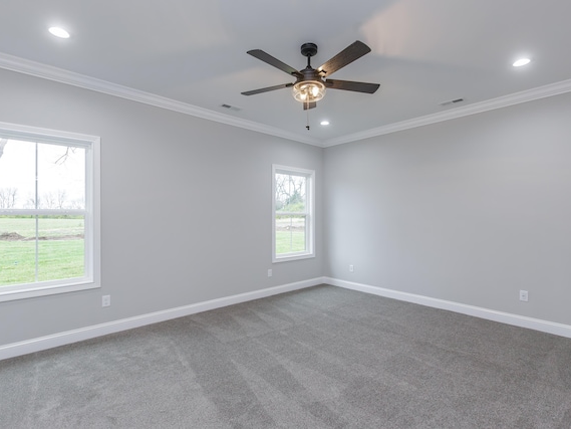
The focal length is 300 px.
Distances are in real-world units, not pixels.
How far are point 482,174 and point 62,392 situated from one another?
4.86 m

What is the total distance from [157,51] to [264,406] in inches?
118

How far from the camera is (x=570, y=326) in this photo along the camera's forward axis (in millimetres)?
3193

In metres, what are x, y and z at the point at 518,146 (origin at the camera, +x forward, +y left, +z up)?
(3.56, -2.82, 0.83)

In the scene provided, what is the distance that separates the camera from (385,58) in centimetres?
274

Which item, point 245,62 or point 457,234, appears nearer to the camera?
point 245,62

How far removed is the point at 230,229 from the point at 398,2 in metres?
3.34

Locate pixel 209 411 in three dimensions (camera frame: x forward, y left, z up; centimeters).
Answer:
(207, 51, -133)

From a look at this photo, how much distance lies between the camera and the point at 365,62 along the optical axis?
9.20 ft

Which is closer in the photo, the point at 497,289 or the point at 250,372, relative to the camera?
the point at 250,372

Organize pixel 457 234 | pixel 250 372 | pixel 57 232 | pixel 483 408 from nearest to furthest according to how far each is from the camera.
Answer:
pixel 483 408, pixel 250 372, pixel 57 232, pixel 457 234

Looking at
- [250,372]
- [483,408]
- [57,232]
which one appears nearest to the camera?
[483,408]

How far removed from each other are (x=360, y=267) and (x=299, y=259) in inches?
42.1

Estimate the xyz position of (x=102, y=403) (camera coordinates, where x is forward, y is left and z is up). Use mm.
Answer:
(2187, 1285, -1330)

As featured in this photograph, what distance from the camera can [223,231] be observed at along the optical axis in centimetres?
439

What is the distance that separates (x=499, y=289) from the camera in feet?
12.1

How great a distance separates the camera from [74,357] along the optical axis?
287 centimetres

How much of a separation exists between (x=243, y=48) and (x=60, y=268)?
2.89m

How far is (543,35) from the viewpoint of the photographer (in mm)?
2358

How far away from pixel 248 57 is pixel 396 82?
161cm

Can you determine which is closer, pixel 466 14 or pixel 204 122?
pixel 466 14

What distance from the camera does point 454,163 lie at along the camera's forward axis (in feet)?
13.5

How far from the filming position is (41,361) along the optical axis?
281 cm
